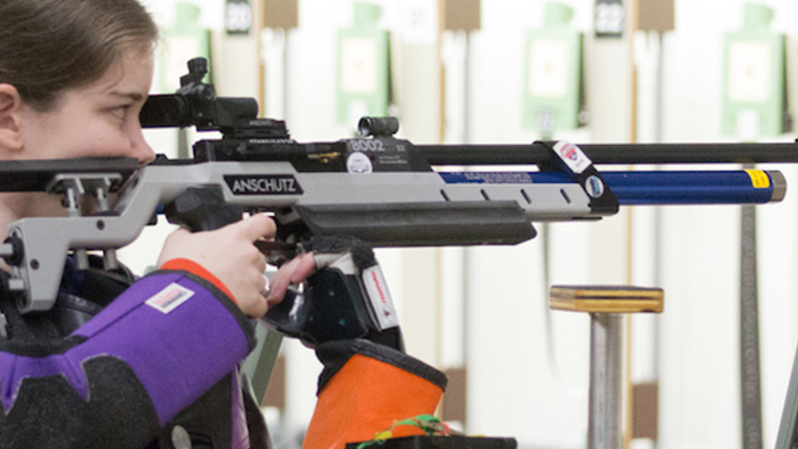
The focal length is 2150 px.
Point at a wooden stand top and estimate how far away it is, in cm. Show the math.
Pixel: (606, 299)
Edge pixels: (551, 296), (663, 300)
Size in the image = sqrt((663 - 551)**2 + (300 - 296)**2) = 112 px
True size ~ 10.8 cm
Distance = focal length * true size / size in the image = 2150 * 10.8 / 112 = 207.3 cm
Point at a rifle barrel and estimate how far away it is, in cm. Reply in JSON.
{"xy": [619, 153], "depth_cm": 205.4}
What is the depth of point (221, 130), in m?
1.816
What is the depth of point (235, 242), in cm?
164.4
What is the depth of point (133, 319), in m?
1.583
